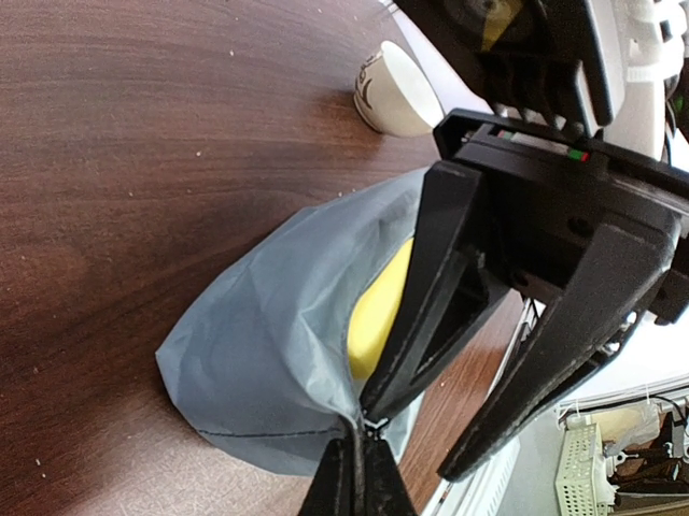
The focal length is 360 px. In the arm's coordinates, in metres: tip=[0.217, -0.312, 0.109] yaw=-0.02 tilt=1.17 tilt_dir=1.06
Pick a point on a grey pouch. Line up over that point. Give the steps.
Grey pouch: pixel (254, 362)
Where the gripper would land: (287, 453)
Gap right in the image ≈ -0.023 m
Gap up in the image ≈ 0.027 m
Image right, in the arm's axes = (cos(yaw), sin(yaw)) = (cos(-0.02), sin(-0.02)) = (1.000, -0.020)
Image up, in the arm's axes = (-sin(yaw), cos(yaw)) = (0.020, 1.000)
Move = gap right × image right + gap up × image up = -0.023 × (1.000, -0.020) + 0.027 × (0.020, 1.000) = (-0.022, 0.027) m
Goal = tip + move = (0.217, -0.312) + (-0.022, 0.027) = (0.195, -0.285) m
Distance to move = √((-0.022)² + 0.027²) = 0.035 m
Lined up before moving (within 0.02 m)? 0.035 ≥ 0.02, so no
